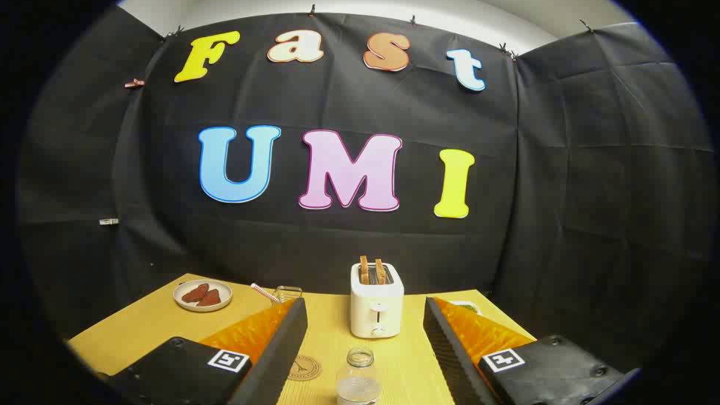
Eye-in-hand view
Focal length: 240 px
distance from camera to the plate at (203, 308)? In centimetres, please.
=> Close to 52.4 cm.
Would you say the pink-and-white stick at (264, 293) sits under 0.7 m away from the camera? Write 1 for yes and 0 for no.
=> 1
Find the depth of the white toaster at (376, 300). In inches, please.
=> 19.1 in.
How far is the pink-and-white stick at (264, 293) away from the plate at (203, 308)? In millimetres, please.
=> Roughly 262 mm in a straight line.
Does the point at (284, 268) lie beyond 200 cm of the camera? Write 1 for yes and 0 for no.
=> 0
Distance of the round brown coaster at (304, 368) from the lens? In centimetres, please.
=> Estimated at 36.4 cm.
